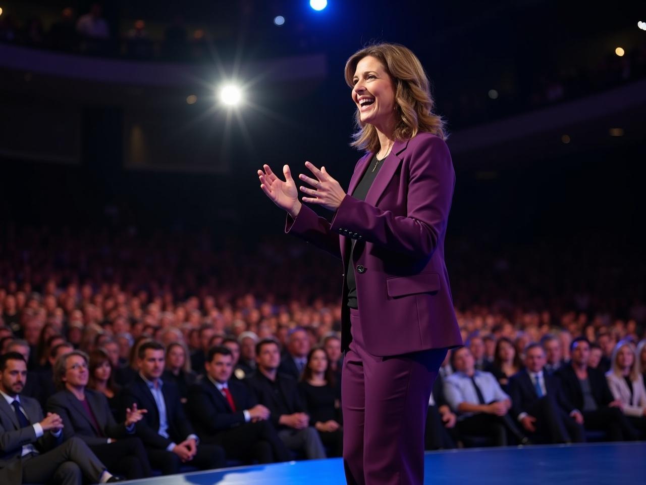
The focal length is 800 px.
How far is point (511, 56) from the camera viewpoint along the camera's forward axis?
53.3ft

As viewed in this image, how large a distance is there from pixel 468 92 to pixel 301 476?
1479 centimetres

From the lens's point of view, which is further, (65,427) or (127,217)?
(127,217)

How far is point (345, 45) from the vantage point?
1476cm

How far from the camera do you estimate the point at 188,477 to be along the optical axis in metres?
3.43

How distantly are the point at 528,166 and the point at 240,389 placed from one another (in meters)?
12.1

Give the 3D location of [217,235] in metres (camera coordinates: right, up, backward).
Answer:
(-2.15, 0.14, -16.23)

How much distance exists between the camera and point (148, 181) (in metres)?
16.2

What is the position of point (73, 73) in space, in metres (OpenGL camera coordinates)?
(-4.13, 2.80, -13.17)

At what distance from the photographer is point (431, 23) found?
16.1 m

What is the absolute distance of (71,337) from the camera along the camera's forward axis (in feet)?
22.3

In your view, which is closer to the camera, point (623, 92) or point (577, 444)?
point (577, 444)

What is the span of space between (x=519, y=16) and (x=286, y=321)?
9.21 metres

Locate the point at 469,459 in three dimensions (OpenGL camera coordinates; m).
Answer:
(0.71, -1.05, -3.84)

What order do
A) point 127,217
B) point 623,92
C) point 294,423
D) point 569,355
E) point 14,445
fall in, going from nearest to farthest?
1. point 14,445
2. point 294,423
3. point 569,355
4. point 623,92
5. point 127,217

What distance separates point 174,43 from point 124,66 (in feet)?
3.47

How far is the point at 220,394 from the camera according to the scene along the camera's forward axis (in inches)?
211

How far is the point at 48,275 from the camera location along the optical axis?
35.4 ft

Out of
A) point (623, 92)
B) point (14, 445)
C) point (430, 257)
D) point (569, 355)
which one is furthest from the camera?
point (623, 92)

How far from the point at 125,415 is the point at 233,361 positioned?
0.94 metres

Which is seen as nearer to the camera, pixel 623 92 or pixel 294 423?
pixel 294 423

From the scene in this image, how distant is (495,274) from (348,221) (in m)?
13.2

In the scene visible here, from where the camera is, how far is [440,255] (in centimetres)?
184
